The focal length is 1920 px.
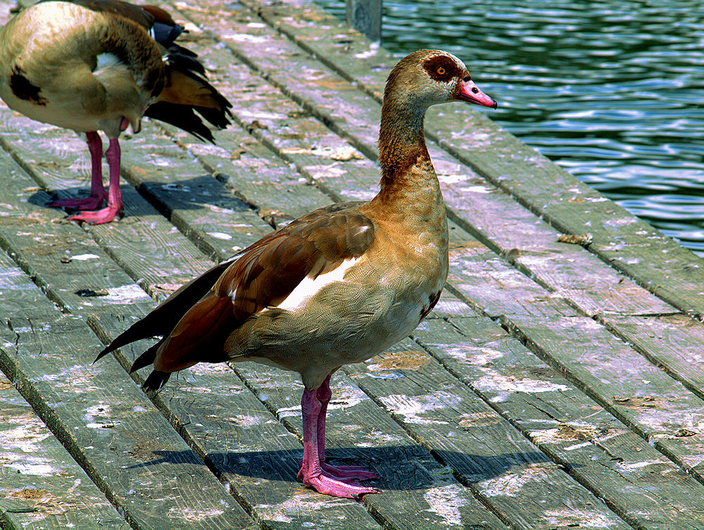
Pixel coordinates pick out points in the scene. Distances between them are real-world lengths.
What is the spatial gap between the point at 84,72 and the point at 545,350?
3548mm

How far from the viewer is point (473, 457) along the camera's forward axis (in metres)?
6.93

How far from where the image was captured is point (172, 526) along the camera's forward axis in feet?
19.8

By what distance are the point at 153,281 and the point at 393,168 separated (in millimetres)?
2660

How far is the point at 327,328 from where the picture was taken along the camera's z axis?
631 cm

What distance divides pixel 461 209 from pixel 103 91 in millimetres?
2152

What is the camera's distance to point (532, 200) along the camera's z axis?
1132cm

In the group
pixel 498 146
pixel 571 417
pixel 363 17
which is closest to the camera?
pixel 571 417

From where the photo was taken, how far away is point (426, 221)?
22.1 ft

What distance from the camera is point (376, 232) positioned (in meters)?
6.59

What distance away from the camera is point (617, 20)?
78.2 ft

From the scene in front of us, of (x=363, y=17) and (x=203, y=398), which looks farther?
(x=363, y=17)

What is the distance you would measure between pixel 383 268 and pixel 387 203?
523 millimetres

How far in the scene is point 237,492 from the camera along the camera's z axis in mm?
6437

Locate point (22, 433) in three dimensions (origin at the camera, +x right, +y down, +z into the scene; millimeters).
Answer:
(-1189, 606, 6914)

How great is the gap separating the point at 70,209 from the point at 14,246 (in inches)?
47.2

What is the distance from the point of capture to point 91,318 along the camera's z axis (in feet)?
28.0

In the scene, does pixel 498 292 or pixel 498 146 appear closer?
pixel 498 292

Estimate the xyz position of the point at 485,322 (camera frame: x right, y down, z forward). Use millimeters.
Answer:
(615, 263, 8844)

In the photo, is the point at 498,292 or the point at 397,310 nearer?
the point at 397,310

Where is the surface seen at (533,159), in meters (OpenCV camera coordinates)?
(1.19, -0.69, 12.57)

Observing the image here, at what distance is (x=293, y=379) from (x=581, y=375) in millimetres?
1193

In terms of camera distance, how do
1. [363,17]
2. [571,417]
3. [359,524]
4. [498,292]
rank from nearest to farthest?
1. [359,524]
2. [571,417]
3. [498,292]
4. [363,17]
